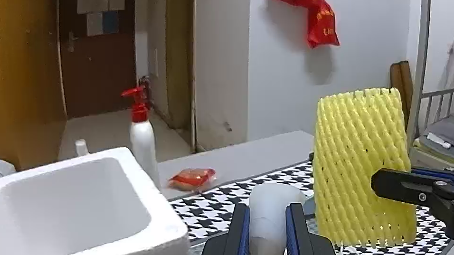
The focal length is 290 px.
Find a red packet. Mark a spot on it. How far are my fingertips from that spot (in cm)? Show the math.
Where the fingertips would meet: at (265, 212), depth ~ 13.1 cm
Red packet: at (192, 178), depth ~ 52.3 cm
Forward = object depth - fingertip depth = 52.3 - 13.1 = 39.2 cm
Right of the fingertips ~ -13.5 cm
Down from the fingertips ~ 4.2 cm
Distance = sqrt(forward**2 + right**2 + down**2) = sqrt(39.2**2 + (-13.5)**2 + 4.2**2) = 41.7 cm
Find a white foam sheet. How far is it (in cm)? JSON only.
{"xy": [270, 224], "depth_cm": 12.1}
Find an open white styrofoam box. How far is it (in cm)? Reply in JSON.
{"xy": [65, 215], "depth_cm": 25.4}
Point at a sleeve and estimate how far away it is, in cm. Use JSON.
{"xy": [360, 167], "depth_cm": 19.1}
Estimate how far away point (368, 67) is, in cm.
206.4
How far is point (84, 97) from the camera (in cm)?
324.9
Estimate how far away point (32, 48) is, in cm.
153.1
